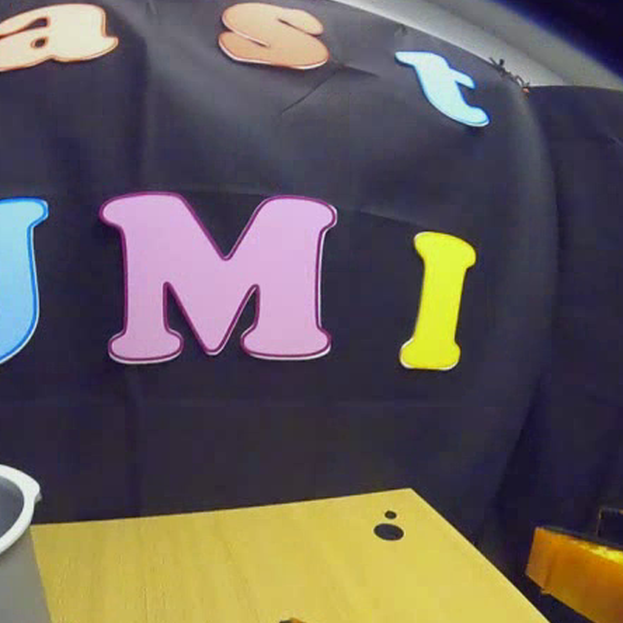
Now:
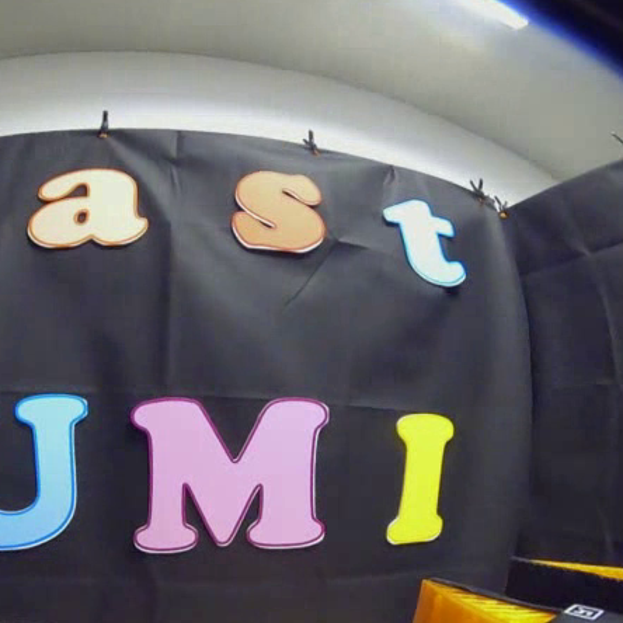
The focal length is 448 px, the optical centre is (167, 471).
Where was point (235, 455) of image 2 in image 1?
[225, 252]
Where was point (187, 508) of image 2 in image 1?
[169, 311]
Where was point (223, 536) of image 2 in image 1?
[213, 343]
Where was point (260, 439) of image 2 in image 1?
[255, 237]
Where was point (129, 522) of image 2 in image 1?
[102, 330]
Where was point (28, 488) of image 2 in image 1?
out of view
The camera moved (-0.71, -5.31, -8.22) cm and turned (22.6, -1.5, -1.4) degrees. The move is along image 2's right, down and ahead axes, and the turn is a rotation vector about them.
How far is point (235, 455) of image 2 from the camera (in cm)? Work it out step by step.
Match in image 1: (225, 252)
Lens distortion: too large to triangulate
Estimated depth ≈ 57.1 cm
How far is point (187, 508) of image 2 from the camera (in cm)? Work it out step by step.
Match in image 1: (169, 311)
Lens distortion: too large to triangulate
Estimated depth ≈ 57.6 cm
